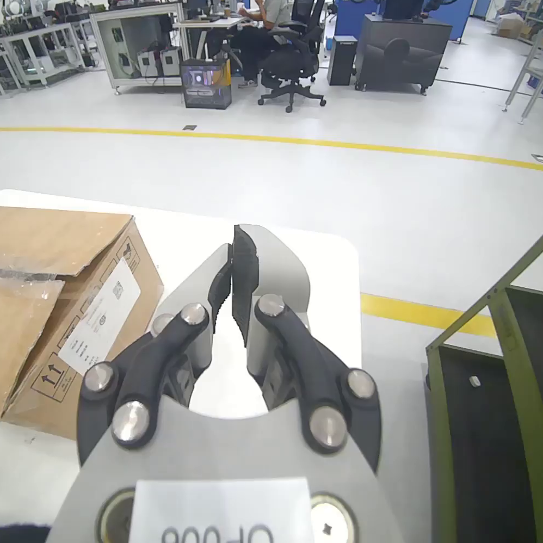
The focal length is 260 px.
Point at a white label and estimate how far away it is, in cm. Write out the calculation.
Pixel: (86, 346)
Edges: (73, 368), (133, 276)
Size in the image = √((133 - 73)² + (368 - 276)²) = 110 px
Actual size ≈ 12.3 cm
Distance from the camera = focal length · actual size / size in the image = 260 · 12.3 / 110 = 29.1 cm
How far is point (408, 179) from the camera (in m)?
1.669
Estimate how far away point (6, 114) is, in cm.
303.0
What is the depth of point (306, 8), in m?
2.677
